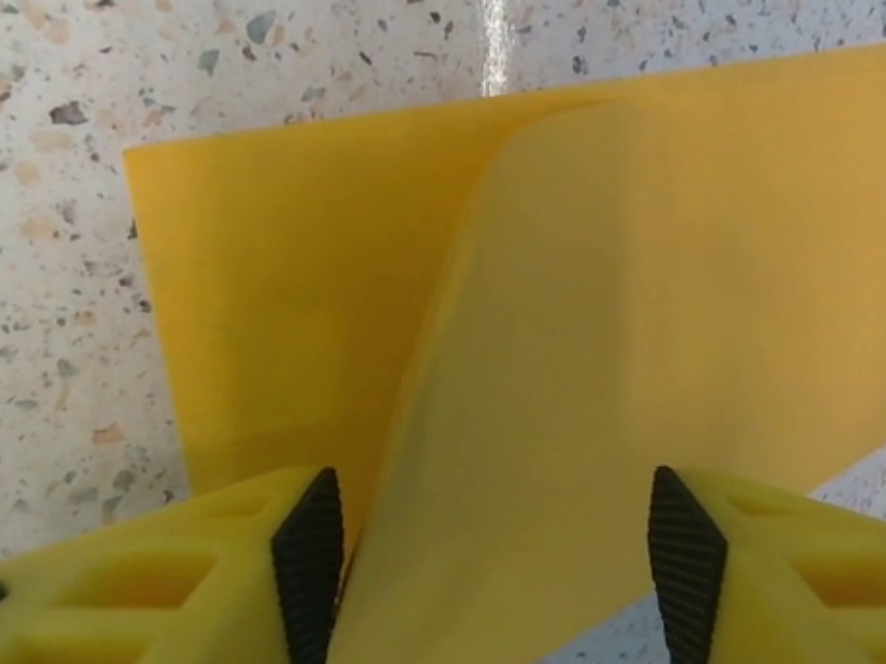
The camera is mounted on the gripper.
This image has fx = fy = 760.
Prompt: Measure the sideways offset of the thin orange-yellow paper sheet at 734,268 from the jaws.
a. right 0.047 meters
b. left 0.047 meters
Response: a

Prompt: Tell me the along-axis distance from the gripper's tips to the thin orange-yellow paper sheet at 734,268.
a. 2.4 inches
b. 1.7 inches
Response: a

